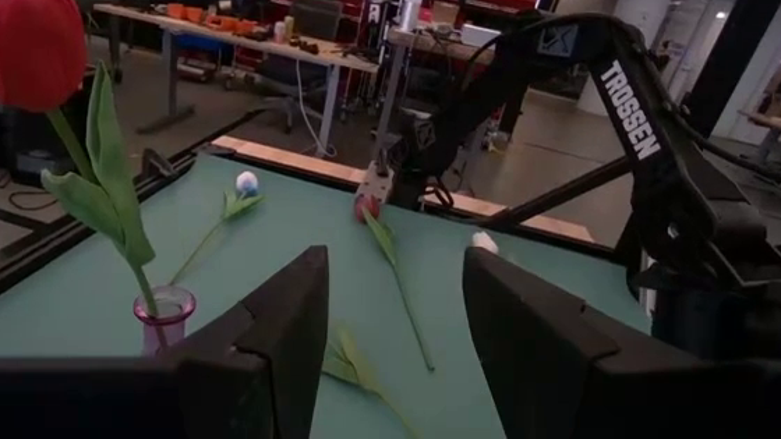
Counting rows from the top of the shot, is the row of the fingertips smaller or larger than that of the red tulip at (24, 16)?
Larger
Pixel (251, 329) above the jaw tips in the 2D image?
No
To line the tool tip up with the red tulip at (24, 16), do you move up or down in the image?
Up
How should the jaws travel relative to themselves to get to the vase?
12.1 cm to the left, then 9.9 cm down, then 13.6 cm forward
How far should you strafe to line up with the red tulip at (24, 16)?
13.7 cm to the left
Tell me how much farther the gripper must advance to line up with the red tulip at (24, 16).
~8.4 cm
